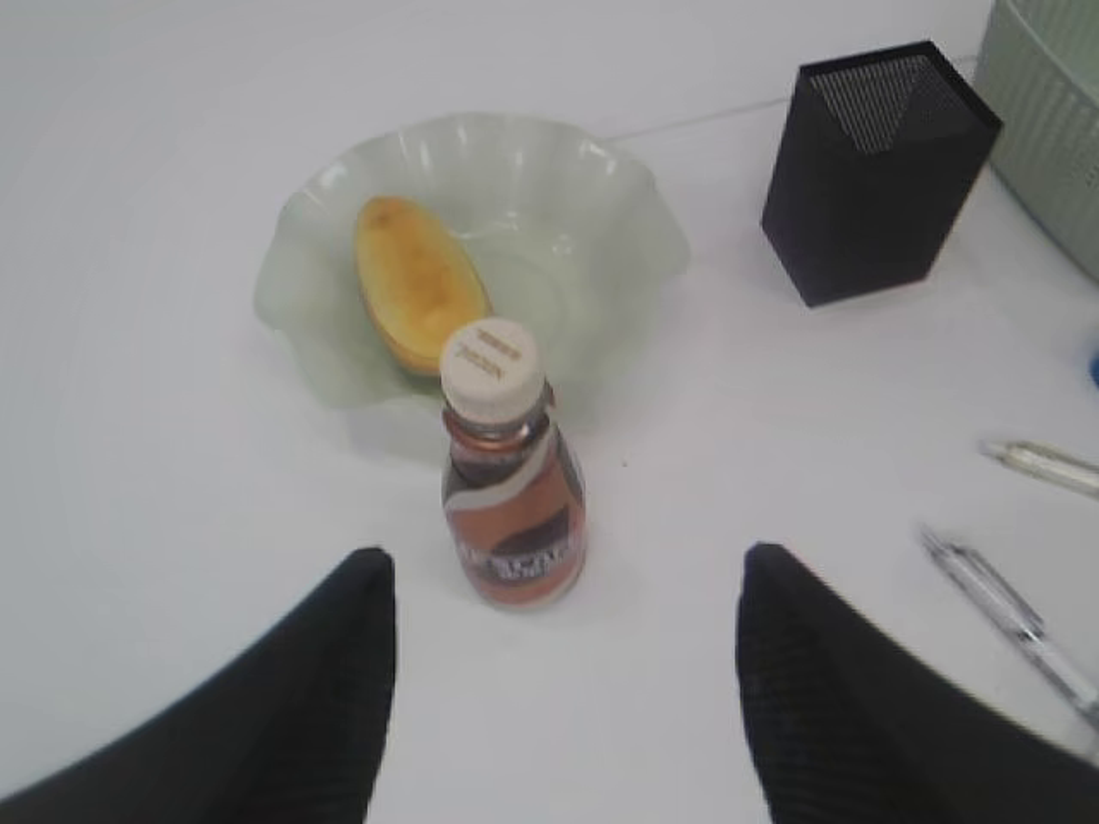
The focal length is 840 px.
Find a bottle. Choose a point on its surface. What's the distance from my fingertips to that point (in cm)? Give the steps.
Where the fingertips would meet: pixel (567, 605), depth ≈ 12.0 cm
Bottle: pixel (512, 484), depth ≈ 29.4 cm
Forward = object depth − fingertip depth = 29.4 − 12.0 = 17.4 cm
Right of the fingertips ≈ -1.6 cm
Down from the fingertips ≈ 0.4 cm
Distance = √(forward² + right² + down²) = √(17.4² + (-1.6)² + 0.4²) = 17.5 cm
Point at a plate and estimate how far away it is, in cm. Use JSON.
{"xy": [562, 222], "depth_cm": 49.8}
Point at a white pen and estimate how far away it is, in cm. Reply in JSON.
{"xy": [967, 567], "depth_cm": 37.7}
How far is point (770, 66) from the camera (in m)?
0.588
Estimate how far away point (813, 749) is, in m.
0.090
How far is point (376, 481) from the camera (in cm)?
42.4
